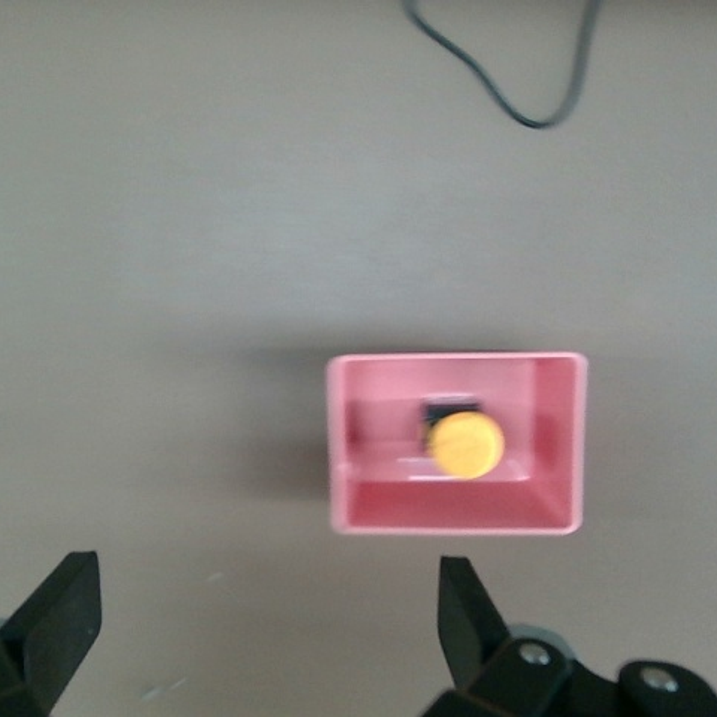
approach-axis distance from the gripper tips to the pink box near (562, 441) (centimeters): 19.0
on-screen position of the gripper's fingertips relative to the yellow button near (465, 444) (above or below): below
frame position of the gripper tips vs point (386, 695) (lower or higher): higher
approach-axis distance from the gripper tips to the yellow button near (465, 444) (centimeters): 16.6
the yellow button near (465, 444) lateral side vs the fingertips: right
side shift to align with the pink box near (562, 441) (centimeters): right 16.6
